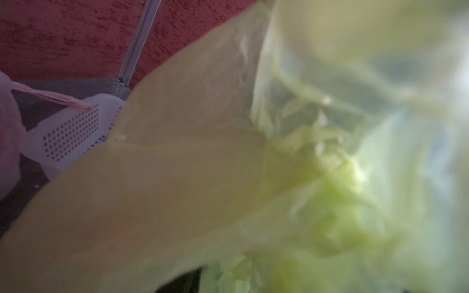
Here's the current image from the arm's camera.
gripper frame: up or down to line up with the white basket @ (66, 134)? Down
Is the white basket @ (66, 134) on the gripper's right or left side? Left
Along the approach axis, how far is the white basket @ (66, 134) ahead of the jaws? 264 mm
